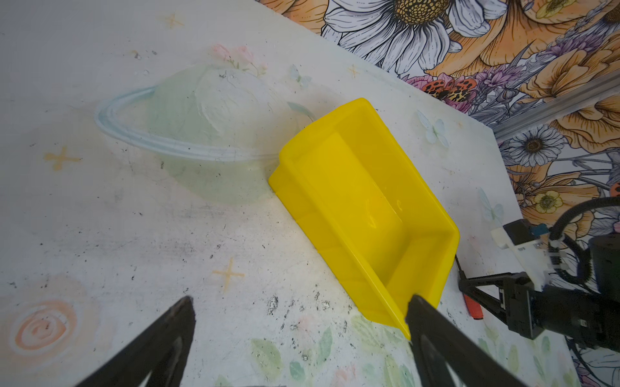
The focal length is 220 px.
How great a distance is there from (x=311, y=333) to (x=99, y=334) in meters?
0.197

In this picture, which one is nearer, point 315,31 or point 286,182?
point 286,182

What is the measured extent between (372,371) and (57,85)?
459mm

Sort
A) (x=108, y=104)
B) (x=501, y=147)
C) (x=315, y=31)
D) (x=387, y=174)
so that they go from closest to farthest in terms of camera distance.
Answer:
(x=108, y=104) → (x=387, y=174) → (x=315, y=31) → (x=501, y=147)

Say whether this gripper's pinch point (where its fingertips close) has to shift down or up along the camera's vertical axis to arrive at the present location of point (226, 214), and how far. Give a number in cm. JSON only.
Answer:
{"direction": "up", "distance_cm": 2.1}

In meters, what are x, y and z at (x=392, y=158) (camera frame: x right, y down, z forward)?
(0.135, -0.040, 0.327)

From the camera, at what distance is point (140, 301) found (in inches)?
7.66

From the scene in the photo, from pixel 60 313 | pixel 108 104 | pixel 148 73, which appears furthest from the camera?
pixel 148 73

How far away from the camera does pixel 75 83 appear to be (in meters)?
0.225

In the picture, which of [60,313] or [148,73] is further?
[148,73]

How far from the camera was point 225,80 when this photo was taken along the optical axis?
30.9cm

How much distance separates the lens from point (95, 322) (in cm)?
17.8

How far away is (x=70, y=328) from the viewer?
17.1 centimetres

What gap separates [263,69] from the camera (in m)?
0.347

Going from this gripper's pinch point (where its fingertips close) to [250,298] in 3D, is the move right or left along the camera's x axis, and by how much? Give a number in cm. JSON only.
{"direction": "left", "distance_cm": 5.6}

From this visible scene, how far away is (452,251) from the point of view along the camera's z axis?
0.982ft

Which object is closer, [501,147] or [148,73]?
[148,73]

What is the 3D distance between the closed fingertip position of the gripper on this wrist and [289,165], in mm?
146

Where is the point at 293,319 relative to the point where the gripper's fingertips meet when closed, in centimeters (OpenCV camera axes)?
(-1.0, 9.1, 15.5)

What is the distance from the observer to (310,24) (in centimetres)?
44.8

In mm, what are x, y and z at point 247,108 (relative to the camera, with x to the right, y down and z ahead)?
(-79, -105, 311)

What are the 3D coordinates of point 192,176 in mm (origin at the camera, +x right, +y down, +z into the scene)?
(-125, -11, 248)

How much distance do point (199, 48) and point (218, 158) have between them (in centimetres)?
16.0

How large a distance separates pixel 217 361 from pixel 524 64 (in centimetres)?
81.3

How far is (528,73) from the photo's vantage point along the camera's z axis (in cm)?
54.6

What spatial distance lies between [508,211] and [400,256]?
460mm

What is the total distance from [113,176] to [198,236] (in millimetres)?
98
